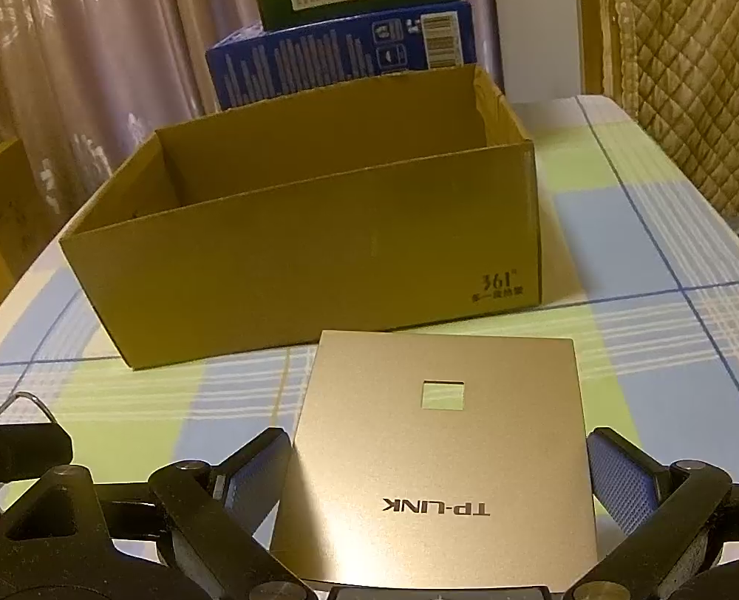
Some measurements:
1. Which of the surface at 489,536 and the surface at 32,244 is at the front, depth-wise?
That would be the surface at 489,536.
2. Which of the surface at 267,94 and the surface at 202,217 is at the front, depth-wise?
That would be the surface at 202,217.
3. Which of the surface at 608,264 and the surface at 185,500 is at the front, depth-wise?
That would be the surface at 185,500.
